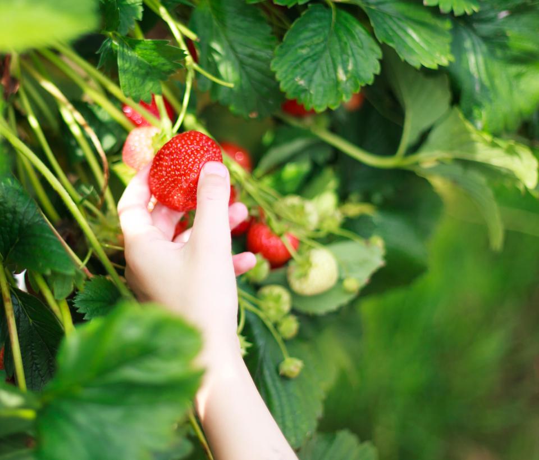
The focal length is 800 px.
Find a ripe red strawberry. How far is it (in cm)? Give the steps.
Pixel: (181, 169)
Edge pixels: (162, 203), (201, 132)
Size in the image = sqrt((201 - 162)^2 + (203 - 132)^2) = 81 px
Actual size: about 3.7 cm
Distance from the camera = focal length * actual size / size in the image = 800 * 3.7 / 81 = 36.5 cm
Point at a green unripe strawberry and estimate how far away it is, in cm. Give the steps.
Pixel: (313, 273)
Edge pixels: (290, 286), (336, 260)
Size in the image = sqrt((336 - 290)^2 + (286 - 260)^2) = 53 px
Actual size: about 2.9 cm
Distance from the camera = focal length * actual size / size in the image = 800 * 2.9 / 53 = 43.8 cm
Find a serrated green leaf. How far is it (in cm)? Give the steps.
Pixel: (284, 390)
Edge pixels: (247, 312), (310, 434)
Size in the image = sqrt((310 - 247)^2 + (434 - 312)^2) = 137 px
Actual size: about 7.5 cm
Distance from the camera = focal length * actual size / size in the image = 800 * 7.5 / 137 = 43.8 cm
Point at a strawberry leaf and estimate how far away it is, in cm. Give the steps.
Pixel: (325, 58)
Edge pixels: (282, 89), (366, 30)
Size in the image = sqrt((366 - 282)^2 + (89 - 30)^2) = 103 px
Actual size: about 5.2 cm
Distance from the camera = focal length * actual size / size in the image = 800 * 5.2 / 103 = 40.4 cm
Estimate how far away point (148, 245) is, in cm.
35.8
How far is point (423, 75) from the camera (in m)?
0.470
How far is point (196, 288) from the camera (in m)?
0.335
